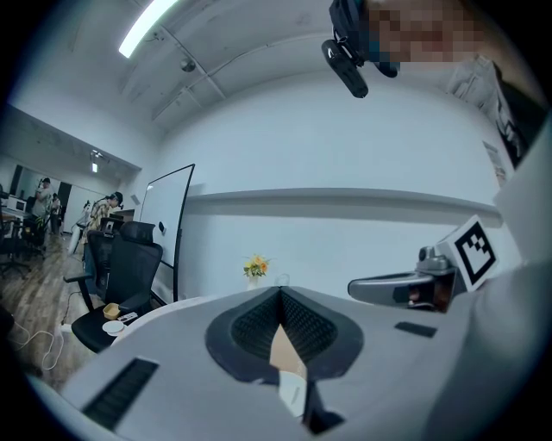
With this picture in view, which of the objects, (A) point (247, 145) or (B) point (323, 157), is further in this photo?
(A) point (247, 145)

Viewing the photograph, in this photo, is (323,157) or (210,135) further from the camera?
(210,135)

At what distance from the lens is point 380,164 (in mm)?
628

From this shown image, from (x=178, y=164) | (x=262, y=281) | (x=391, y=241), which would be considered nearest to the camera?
(x=391, y=241)

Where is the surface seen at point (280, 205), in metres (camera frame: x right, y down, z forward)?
(0.033, -0.114, 0.966)

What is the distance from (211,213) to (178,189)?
38.4cm

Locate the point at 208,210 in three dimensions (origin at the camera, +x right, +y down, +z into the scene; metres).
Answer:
(-0.686, -0.101, 1.222)

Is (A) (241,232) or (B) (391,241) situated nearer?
(B) (391,241)

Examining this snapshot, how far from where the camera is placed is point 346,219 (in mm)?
786

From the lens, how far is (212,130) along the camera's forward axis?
1.283 meters

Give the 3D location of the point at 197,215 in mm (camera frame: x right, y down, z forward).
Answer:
(-838, -52, 1268)

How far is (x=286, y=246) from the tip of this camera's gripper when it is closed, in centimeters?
79.8

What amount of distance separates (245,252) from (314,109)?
1311mm

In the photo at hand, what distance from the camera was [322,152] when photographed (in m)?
0.774

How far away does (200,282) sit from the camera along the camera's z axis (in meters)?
1.122

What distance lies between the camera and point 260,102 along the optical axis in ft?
3.624

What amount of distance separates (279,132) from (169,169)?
5.436 feet

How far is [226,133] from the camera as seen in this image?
3.829 feet

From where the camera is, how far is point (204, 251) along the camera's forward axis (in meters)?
1.157

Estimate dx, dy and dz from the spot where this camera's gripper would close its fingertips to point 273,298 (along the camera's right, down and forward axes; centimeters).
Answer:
(-1.0, 0.9, -1.5)

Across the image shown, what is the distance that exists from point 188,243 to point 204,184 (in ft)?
2.221

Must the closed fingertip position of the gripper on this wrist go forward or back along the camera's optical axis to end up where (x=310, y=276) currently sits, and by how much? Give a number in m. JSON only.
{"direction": "forward", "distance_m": 0.689}

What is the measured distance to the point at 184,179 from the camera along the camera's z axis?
988mm

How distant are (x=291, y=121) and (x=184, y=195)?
1080mm

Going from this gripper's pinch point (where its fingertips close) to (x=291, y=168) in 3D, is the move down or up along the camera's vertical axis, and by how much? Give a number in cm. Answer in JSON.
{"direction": "up", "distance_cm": 40.3}

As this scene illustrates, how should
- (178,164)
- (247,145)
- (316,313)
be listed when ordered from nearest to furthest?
(316,313)
(247,145)
(178,164)

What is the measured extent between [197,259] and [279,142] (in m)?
1.321
